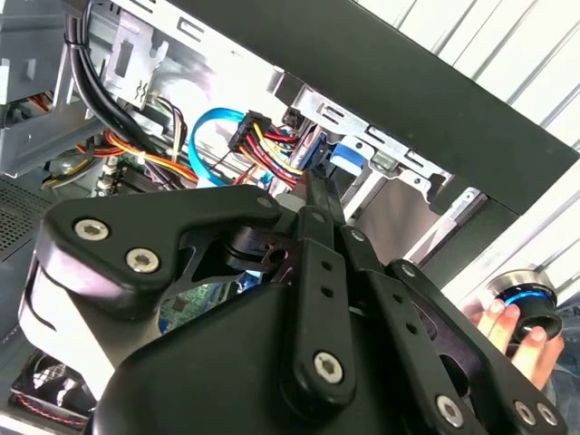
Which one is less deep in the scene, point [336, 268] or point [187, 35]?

point [336, 268]

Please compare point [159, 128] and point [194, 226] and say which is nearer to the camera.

point [194, 226]

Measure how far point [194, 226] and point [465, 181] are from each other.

0.130 meters

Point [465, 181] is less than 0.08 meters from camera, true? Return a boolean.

false

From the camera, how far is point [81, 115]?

0.268 meters

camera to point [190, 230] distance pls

0.091 meters

